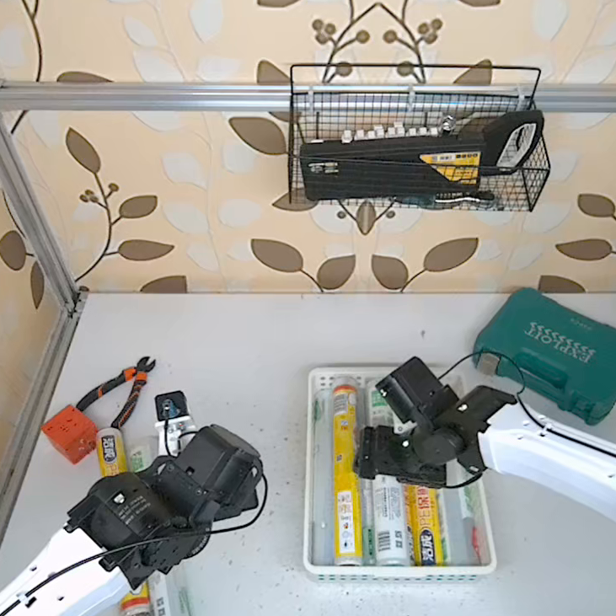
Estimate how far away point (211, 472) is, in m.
0.55
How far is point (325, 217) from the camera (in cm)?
112.9
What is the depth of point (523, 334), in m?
1.10
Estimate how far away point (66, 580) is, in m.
0.46
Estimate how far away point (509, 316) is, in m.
1.14
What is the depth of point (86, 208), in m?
1.11
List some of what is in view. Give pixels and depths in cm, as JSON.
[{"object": "yellow red-end wrap roll", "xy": [136, 607], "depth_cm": 82.5}, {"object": "red black pliers", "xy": [138, 374], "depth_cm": 109.1}, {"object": "green plastic tool case", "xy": [533, 336], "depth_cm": 109.6}, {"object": "orange red cube", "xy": [69, 431], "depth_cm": 96.9}]
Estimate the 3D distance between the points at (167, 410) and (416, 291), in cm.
72.7
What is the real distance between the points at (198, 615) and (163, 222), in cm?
67.3
